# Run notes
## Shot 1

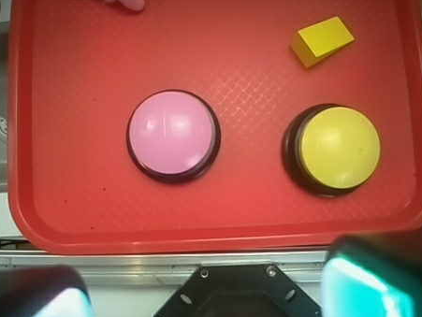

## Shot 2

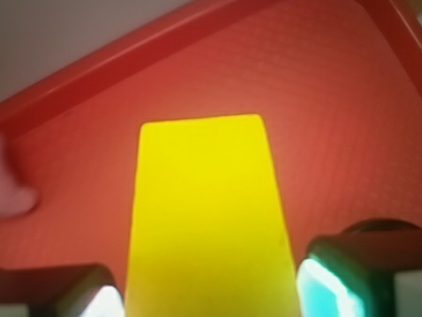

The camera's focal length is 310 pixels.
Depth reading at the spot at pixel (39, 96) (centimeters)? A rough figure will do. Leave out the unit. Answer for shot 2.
21

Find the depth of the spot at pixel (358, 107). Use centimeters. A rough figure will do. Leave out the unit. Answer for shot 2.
22

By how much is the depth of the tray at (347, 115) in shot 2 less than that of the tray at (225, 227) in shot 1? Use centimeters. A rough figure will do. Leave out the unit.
9

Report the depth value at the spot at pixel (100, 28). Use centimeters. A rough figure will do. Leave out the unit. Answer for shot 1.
33

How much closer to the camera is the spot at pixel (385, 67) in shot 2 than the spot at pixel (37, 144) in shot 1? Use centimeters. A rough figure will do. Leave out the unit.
9

